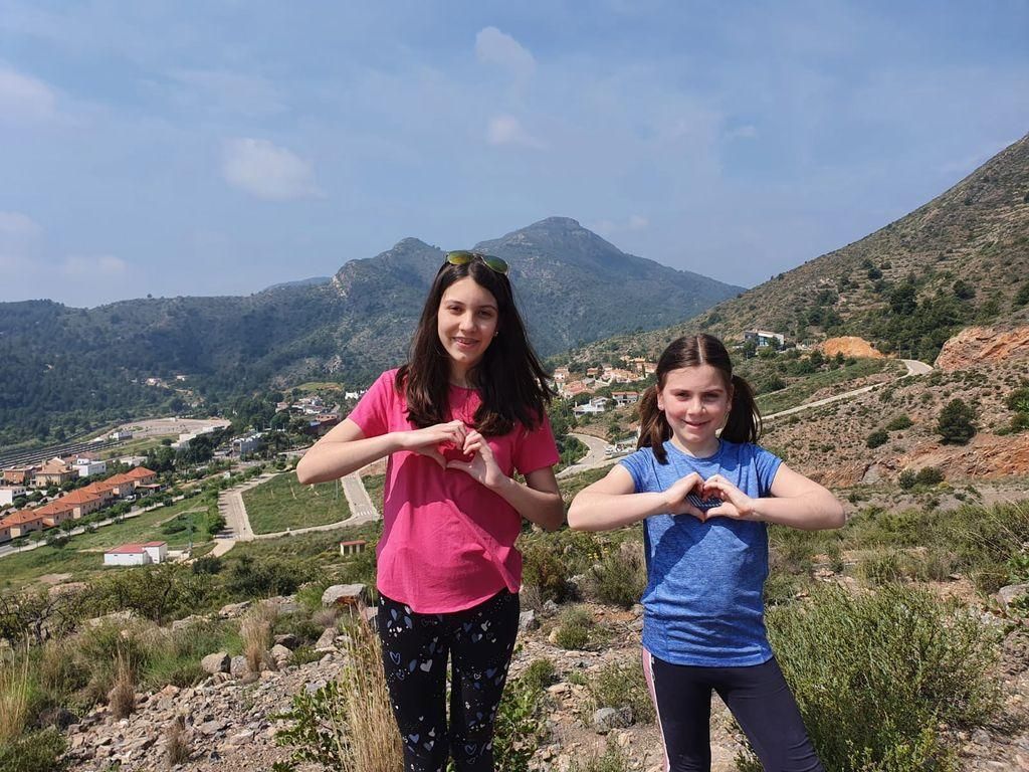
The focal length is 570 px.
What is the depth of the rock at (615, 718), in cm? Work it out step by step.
Endpoints: (592, 723), (633, 715)
Real size ≈ 22.2 cm
Size in pixels = √((633 - 592)² + (723 - 715)²) = 42 px
Distance from the camera = focal length · real size / size in pixels = 570 · 22.2 / 42 = 301.3 cm
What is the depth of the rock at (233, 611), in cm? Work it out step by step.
Endpoints: (218, 613), (249, 607)
Real size ≈ 39.1 cm
Size in pixels = √((249 - 218)² + (613 - 607)²) = 32 px
Distance from the camera = focal length · real size / size in pixels = 570 · 39.1 / 32 = 696.5 cm
